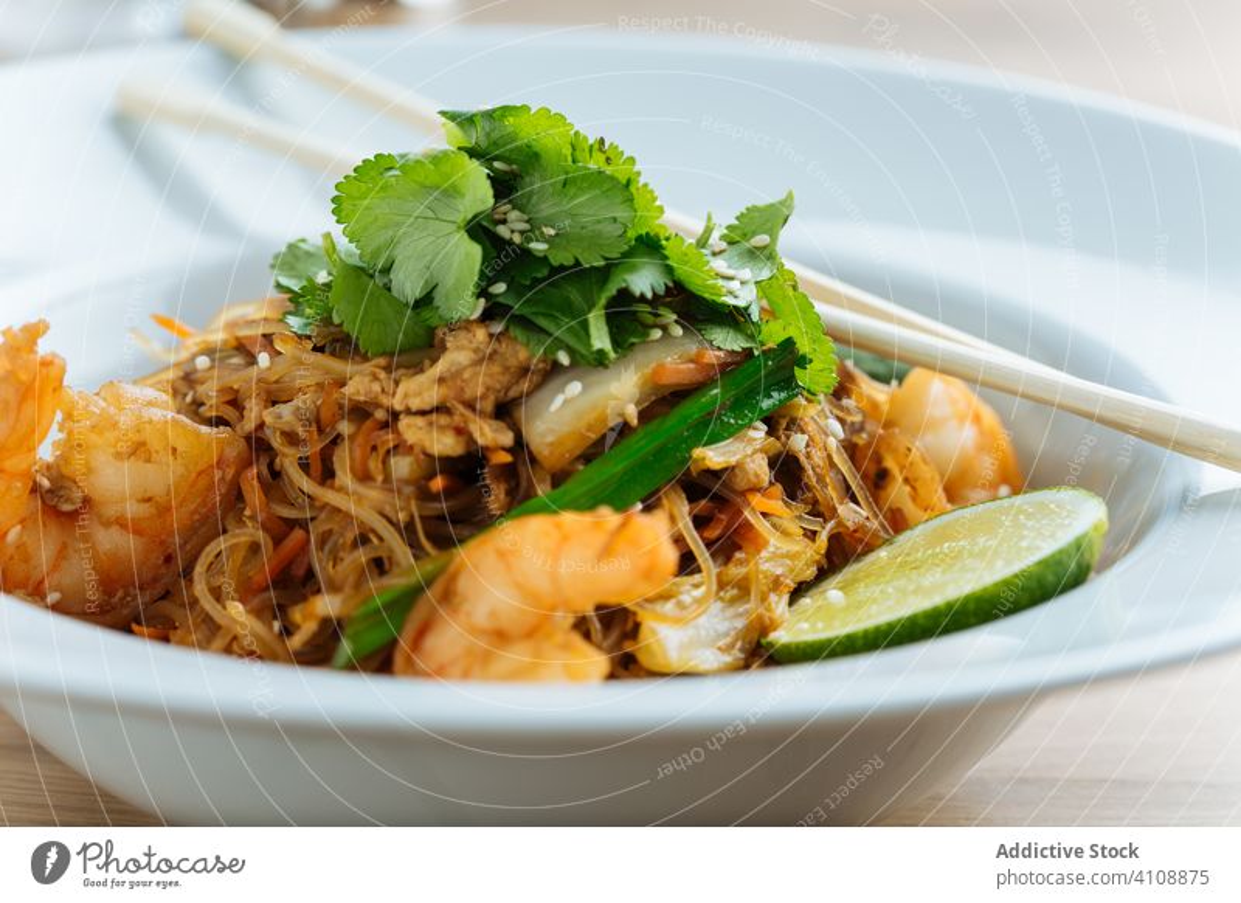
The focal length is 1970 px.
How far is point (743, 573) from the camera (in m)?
0.296
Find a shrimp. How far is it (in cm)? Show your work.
Position in the image: (535, 596)
Opposite edges: (393, 664), (669, 534)
Span in pixels = √((669 − 393)² + (664 − 534)²) = 305 px
Real span ≈ 4.1 cm
Depth = focal length × real span / span in pixels = 1970 × 4.1 / 305 = 26.5 cm
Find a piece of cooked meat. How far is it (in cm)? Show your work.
Position in the image: (456, 374)
Opposite edges: (348, 394), (545, 360)
Span in pixels = √((545 − 348)² + (394 − 360)²) = 200 px
Real span ≈ 3.0 cm
Depth = focal length × real span / span in pixels = 1970 × 3.0 / 200 = 29.6 cm
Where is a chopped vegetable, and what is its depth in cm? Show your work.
Position in the image: (607, 481)
Opposite edges: (332, 663), (793, 365)
Span in pixels = √((793 − 332)² + (663 − 365)²) = 549 px
Real span ≈ 8.1 cm
Depth = focal length × real span / span in pixels = 1970 × 8.1 / 549 = 29.1 cm
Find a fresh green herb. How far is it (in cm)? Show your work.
Position in the image: (540, 250)
Opposite edges: (289, 245), (791, 283)
Span in pixels = √((791 − 289)² + (283 − 245)²) = 503 px
Real span ≈ 7.4 cm
Depth = focal length × real span / span in pixels = 1970 × 7.4 / 503 = 29.0 cm
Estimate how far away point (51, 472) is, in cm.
29.8
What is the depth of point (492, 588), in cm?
26.5
